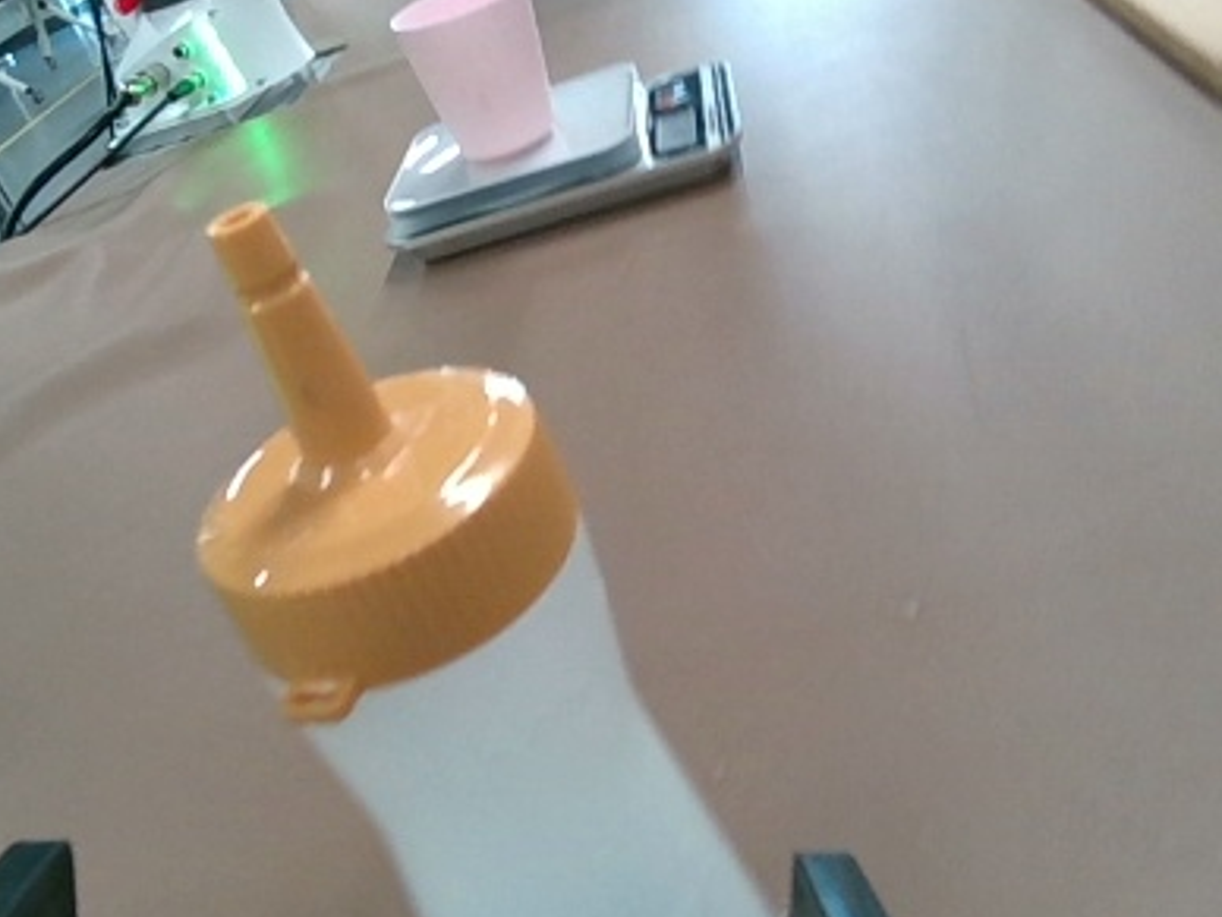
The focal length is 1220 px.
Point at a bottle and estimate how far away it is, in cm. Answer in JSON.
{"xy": [395, 553], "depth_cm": 15.5}
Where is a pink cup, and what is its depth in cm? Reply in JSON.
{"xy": [470, 45], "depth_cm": 62.7}
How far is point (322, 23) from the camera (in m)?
1.483
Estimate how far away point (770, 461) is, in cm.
41.7
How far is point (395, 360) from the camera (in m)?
0.592
